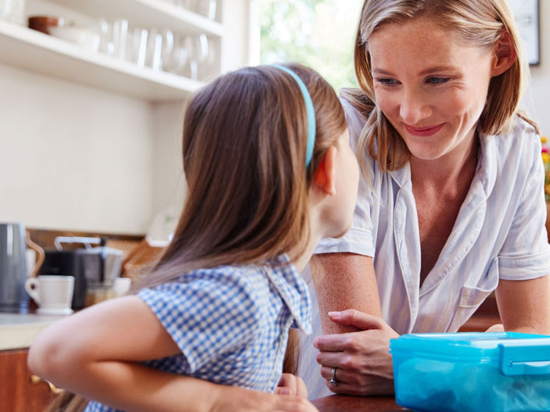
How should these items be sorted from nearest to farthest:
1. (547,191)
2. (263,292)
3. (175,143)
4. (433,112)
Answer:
(263,292)
(175,143)
(433,112)
(547,191)

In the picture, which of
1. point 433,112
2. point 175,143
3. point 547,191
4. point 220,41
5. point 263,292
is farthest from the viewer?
point 220,41

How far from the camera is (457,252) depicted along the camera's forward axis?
4.42 feet

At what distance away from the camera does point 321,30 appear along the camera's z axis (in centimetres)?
399

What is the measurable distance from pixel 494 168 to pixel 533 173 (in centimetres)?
7

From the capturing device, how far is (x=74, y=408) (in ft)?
3.13

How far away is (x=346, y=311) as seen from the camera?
1146mm

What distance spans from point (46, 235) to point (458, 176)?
2.11 meters

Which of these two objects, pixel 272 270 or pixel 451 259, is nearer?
pixel 272 270

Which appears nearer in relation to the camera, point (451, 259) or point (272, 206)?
point (272, 206)

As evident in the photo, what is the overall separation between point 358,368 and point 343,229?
17 centimetres

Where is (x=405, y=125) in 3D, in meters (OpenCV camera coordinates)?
(0.18, -0.11, 1.24)

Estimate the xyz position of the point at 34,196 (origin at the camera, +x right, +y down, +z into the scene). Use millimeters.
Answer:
(-862, -34, 3157)

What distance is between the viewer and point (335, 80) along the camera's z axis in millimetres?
4049

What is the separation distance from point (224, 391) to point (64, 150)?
2.64 m

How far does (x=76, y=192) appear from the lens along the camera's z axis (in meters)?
3.37

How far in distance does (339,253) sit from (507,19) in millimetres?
405

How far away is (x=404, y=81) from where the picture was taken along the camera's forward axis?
46.7 inches

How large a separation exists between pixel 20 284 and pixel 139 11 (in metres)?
1.18

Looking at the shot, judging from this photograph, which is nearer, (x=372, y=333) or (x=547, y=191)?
(x=372, y=333)

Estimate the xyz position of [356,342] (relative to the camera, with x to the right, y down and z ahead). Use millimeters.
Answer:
(99, 166, 1097)

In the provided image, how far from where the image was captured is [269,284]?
2.87ft

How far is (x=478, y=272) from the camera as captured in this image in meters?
1.35
